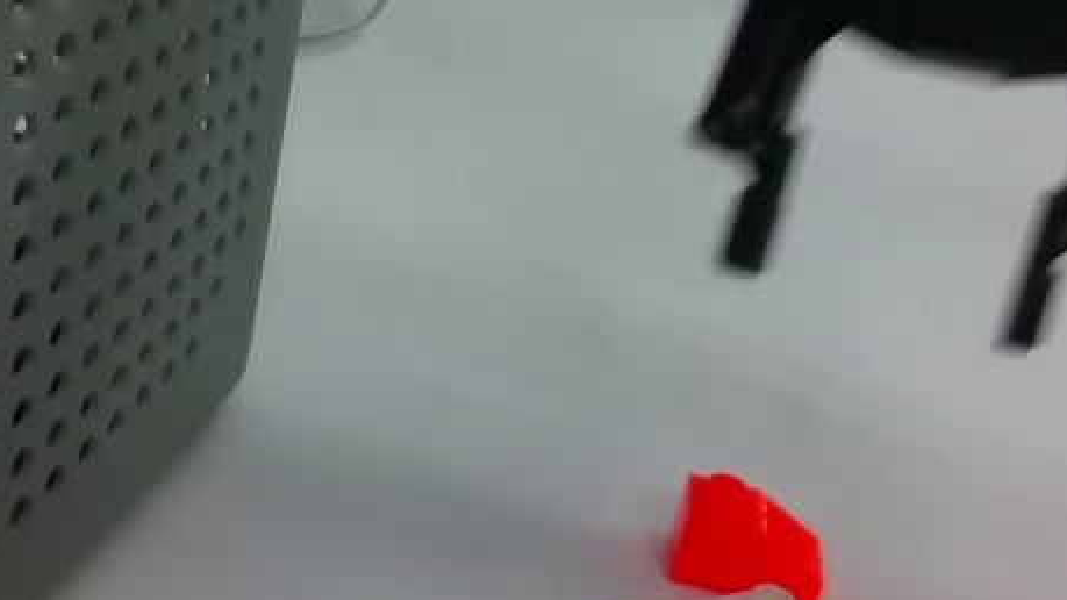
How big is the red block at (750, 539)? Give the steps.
Actual span: about 3.1 cm
Opposite edges: (677, 525), (821, 554)
Span in pixels = sqrt((821 - 677)^2 + (554 - 525)^2) = 147 px
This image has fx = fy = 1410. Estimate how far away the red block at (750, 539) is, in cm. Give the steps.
Depth = focal length * actual span / span in pixels = 1410 * 3.1 / 147 = 29.7 cm
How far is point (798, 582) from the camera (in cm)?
30.6
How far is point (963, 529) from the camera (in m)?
0.342
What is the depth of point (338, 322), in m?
0.388
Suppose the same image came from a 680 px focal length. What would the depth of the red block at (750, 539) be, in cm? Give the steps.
Depth = focal length * actual span / span in pixels = 680 * 3.1 / 147 = 14.3 cm
